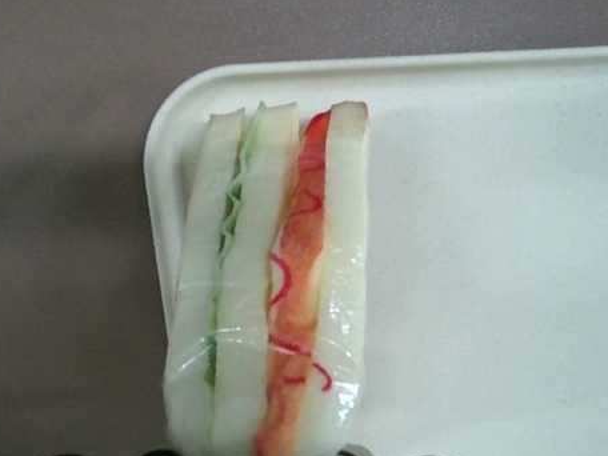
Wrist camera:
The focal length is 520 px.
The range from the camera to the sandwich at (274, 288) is 12.3cm.
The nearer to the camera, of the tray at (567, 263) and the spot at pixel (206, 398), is the spot at pixel (206, 398).
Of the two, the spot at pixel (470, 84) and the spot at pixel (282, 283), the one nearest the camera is the spot at pixel (282, 283).
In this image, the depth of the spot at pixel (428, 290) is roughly 20.3cm.
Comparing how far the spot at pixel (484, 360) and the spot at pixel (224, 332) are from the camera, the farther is the spot at pixel (484, 360).
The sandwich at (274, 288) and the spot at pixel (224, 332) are 1.6cm apart.
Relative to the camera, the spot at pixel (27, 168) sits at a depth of 19.0cm.
